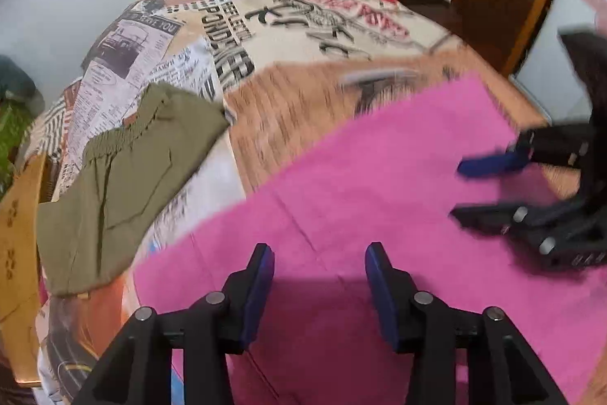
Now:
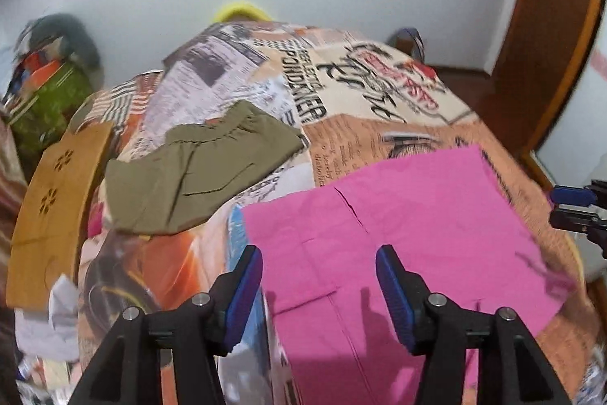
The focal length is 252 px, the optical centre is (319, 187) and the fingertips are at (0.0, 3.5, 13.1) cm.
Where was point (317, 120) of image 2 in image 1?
[243, 81]
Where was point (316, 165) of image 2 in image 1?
[242, 156]
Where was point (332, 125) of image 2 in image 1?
[264, 83]
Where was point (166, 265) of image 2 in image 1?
[110, 325]
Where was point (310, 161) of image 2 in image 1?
[232, 151]
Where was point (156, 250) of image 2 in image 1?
[97, 308]
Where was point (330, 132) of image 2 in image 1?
[260, 95]
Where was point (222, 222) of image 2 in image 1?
[144, 261]
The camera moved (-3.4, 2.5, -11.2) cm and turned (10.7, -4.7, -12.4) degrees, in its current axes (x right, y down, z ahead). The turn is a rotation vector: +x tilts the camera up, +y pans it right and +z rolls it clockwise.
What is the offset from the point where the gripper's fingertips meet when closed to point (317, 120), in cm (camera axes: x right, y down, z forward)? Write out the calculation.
Match in image 1: (243, 81)
Lens distortion: too large to triangulate
Depth by eye ≈ 36.1 cm
Right of the camera ≈ -0.2 cm
Down from the camera ≈ -10.0 cm
Offset = (right, down, depth) − fingertips = (-0.2, -10.0, 36.1) − (0.0, 3.5, 13.1) = (-0.2, -13.5, 23.0) cm
If I closed now, would that point be between the fingertips? no
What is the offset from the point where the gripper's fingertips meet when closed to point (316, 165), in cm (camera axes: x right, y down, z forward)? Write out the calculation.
Match in image 1: (242, 156)
Lens distortion: small
Corrected for the turn = (242, 156) rotated by (-10.7, 4.7, 12.4) degrees = (268, 190)
Parallax in x = 268 − 316 = -48 px
Pixels from centre = 268 − 319 = -51 px
Depth = (focal length × move right − pixels from centre × move ahead) ÷ parallax = (252 × (-3.4) − (-51) × (-11.2)) ÷ (-48) = (-856.8 − 571.2) ÷ (-48) = -1428 ÷ (-48) = 29.8 cm
Right of the camera = (x − centre x) × depth ÷ focal length = (316 − 319) × 29.8 ÷ 252 = -0.4 cm
Down from the camera = (y − centre y) × depth ÷ focal length = (165 − 187) × 29.8 ÷ 252 = -2.6 cm
Offset = (right, down, depth) − fingertips = (-0.4, -2.6, 29.8) − (0.0, 3.5, 13.1) = (-0.4, -6.1, 16.7) cm
If I closed now, would that point be between the fingertips? no
